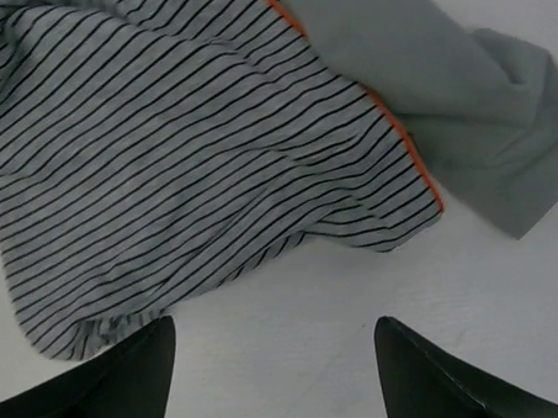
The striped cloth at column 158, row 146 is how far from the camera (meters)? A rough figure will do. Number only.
0.23
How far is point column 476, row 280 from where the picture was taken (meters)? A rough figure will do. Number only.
0.24
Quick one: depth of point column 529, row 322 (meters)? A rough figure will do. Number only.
0.24
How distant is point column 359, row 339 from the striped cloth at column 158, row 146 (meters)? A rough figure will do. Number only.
0.14
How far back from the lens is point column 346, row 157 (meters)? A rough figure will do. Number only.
0.21
